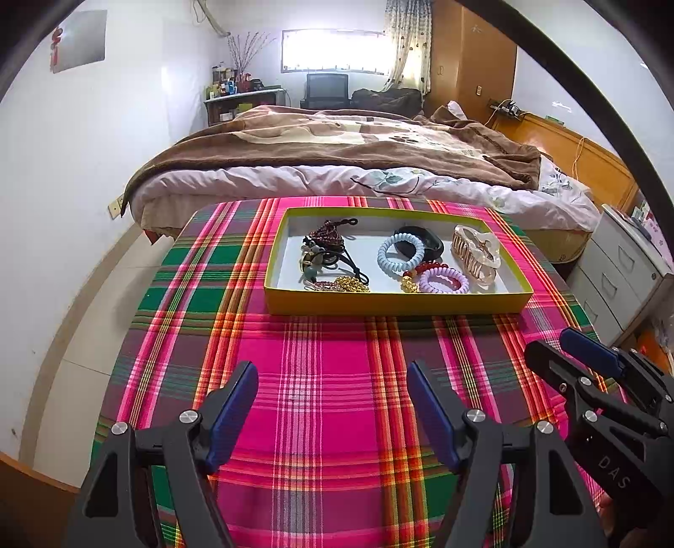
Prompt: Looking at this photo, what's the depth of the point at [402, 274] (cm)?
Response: 27.9 centimetres

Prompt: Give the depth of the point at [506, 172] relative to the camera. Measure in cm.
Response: 87.4 centimetres

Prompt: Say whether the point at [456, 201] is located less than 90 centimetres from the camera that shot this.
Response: yep

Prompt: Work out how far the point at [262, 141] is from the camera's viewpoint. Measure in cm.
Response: 79.6 centimetres

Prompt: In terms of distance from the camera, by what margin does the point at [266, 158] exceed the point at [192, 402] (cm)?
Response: 49.1 centimetres

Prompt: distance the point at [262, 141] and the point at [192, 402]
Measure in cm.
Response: 90.9 centimetres

